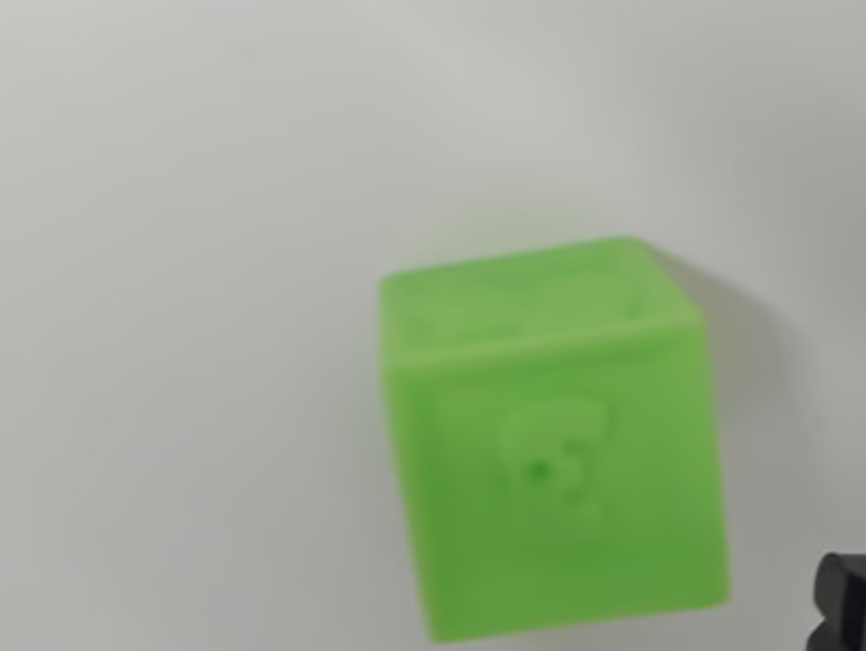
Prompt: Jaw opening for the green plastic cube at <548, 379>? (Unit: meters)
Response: 0.051 m, roughly.

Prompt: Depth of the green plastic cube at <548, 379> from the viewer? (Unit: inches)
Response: 7.1 in, roughly.

